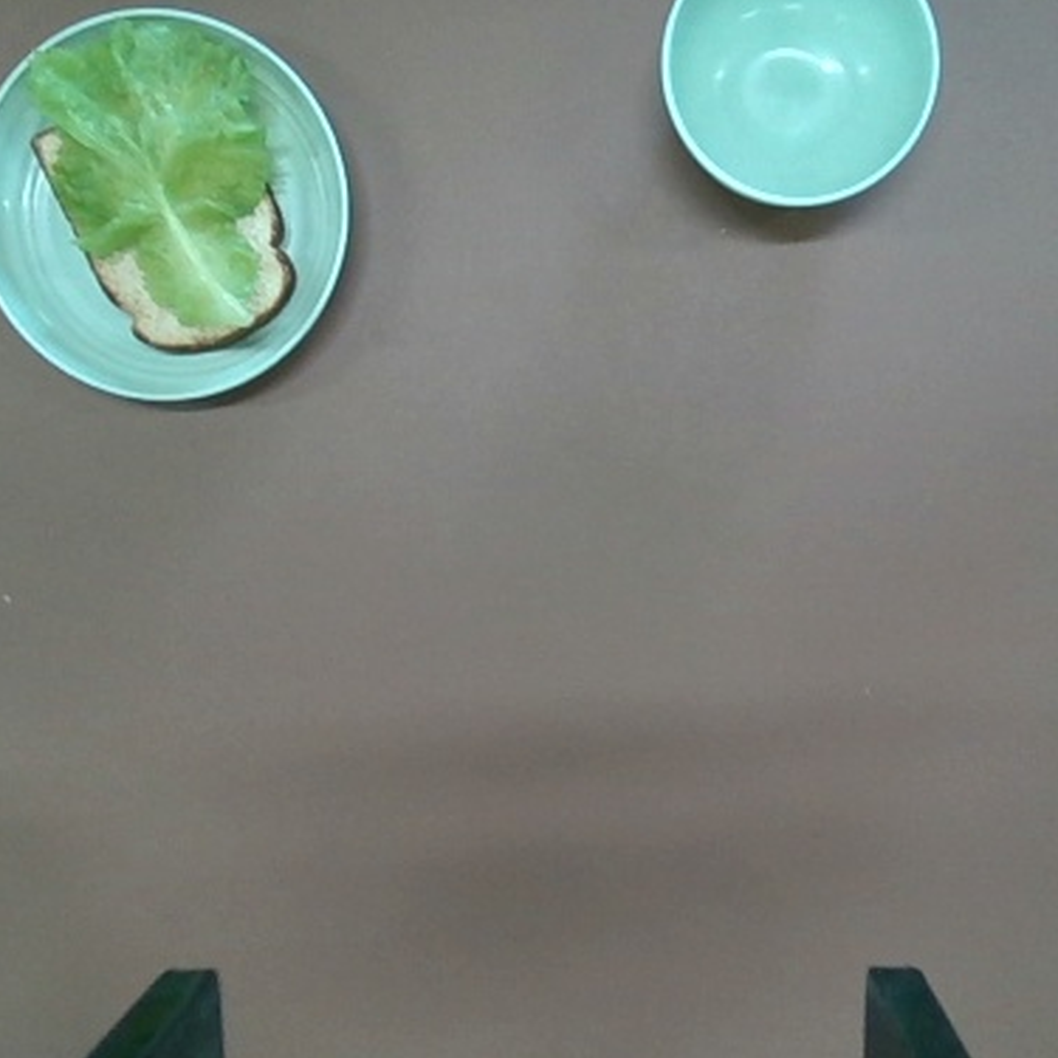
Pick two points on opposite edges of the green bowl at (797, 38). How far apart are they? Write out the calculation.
Real size: about 13.5 cm
Edges: (661, 62), (938, 62)
Apparent size = 938 - 661 = 277 px
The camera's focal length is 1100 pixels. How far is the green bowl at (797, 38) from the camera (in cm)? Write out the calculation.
Depth = focal length * real size / apparent size = 1100 * 13.5 / 277 = 53.6 cm
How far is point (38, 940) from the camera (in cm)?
63.2
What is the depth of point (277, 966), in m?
0.631
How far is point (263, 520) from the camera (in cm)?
60.6
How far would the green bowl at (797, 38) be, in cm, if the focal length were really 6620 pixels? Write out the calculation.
Depth = focal length * real size / apparent size = 6620 * 13.5 / 277 = 322.6 cm
